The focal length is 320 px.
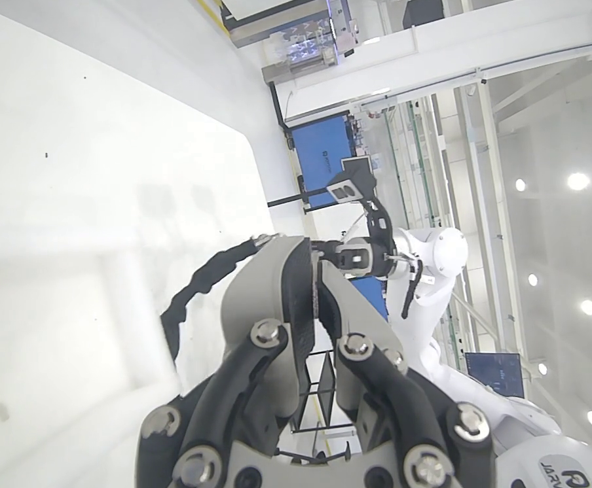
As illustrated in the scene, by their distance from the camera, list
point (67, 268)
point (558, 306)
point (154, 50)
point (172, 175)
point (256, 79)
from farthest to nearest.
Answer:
point (558, 306), point (256, 79), point (154, 50), point (172, 175), point (67, 268)

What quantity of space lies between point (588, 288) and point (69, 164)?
569.5 centimetres

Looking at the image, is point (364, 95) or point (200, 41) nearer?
point (200, 41)

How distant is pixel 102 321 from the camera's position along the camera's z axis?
0.866 ft

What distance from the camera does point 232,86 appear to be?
317.4cm

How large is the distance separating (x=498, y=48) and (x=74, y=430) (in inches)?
189.34

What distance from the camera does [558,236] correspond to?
4234 mm

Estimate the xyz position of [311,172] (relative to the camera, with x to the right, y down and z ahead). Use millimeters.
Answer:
(228, -1043, 4622)

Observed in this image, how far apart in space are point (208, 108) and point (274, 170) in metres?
1.441

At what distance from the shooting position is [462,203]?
17.372ft

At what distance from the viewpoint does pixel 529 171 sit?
175.53 inches

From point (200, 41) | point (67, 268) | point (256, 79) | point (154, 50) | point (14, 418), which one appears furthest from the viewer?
point (256, 79)

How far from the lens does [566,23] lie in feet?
10.630

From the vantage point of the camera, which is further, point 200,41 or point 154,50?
point 200,41

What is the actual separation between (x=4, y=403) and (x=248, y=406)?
19.4cm

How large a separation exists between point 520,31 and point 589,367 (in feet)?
15.463

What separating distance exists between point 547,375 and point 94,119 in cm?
659.4

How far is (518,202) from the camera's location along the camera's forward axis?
470.3 centimetres

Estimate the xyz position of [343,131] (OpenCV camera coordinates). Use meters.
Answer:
(0.668, -1.584, 4.427)

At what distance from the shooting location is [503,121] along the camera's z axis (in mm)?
4706

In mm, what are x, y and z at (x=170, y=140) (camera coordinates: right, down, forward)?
(-184, -152, 471)

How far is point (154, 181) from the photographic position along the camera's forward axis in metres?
0.412

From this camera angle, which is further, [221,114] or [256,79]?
[256,79]
